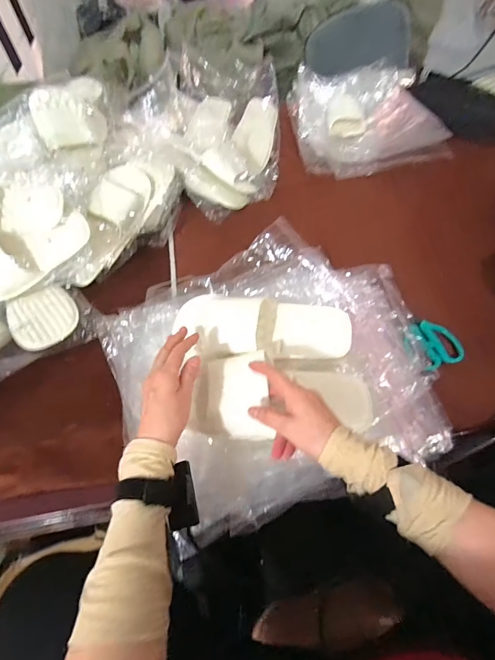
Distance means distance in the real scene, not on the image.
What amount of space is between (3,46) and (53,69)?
32.17 inches

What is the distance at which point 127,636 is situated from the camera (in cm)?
28.4

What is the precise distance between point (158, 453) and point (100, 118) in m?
0.74

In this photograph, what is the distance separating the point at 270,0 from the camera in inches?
70.62

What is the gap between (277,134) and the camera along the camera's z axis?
88.8 cm

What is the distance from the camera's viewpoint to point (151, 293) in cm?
64.1

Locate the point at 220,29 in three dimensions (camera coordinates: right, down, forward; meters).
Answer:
(-0.133, -1.480, 1.728)

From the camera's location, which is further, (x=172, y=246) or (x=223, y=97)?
(x=223, y=97)

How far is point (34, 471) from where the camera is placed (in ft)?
1.58

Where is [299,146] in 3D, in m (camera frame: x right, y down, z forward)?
(0.131, -0.459, 0.881)

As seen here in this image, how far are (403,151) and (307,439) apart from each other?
2.544ft

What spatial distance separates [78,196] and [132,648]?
626mm

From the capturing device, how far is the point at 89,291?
0.66 meters

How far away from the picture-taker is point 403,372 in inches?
20.44

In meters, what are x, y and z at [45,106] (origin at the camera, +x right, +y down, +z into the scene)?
(-0.395, -0.437, 0.687)

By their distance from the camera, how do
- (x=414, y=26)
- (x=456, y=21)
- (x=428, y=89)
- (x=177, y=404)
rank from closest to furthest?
(x=177, y=404) → (x=456, y=21) → (x=428, y=89) → (x=414, y=26)

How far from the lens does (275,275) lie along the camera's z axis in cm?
60.7

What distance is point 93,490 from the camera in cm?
49.1

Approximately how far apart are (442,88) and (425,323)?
905 mm

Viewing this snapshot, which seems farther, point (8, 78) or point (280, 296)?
point (8, 78)

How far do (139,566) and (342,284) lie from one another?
0.47 m

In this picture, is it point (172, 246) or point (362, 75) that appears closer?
point (172, 246)

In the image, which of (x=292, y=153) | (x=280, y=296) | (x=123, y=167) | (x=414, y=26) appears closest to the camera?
(x=280, y=296)
